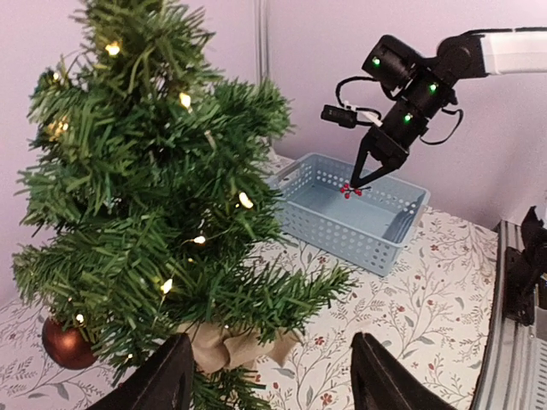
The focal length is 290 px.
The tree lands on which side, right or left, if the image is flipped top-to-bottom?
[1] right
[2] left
[2]
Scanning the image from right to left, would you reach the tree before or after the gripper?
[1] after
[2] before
[1]
